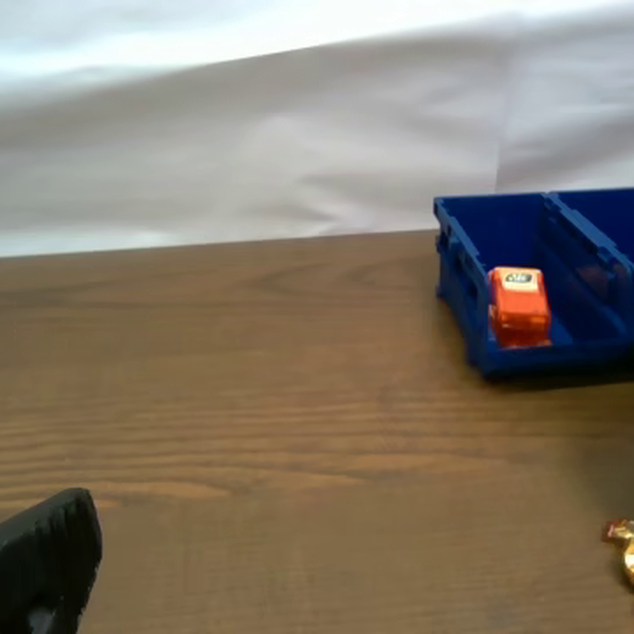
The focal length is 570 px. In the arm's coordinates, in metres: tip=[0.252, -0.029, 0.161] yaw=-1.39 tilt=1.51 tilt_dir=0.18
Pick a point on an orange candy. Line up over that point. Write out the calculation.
Orange candy: pixel (516, 305)
Spot straight below the gripper: below the picture
Gap right in the picture ~ 0.089 m
Gap up in the picture ~ 0.297 m
Picture right, in the arm's axes = (cos(yaw), sin(yaw)) = (cos(-1.39), sin(-1.39)) = (0.180, -0.984)
Picture up, in the arm's axes = (-sin(yaw), cos(yaw)) = (0.984, 0.180)
Move = gap right * picture right + gap up * picture up = 0.089 * (0.180, -0.984) + 0.297 * (0.984, 0.180) = (0.308, -0.034) m
Target = tip + move = (0.252, -0.029) + (0.308, -0.034) = (0.560, -0.063) m
Length of the move = sqrt(0.308**2 + (-0.034)**2) = 0.310 m
Lined up already (within 0.02 m)? 0.310 >= 0.02, so no
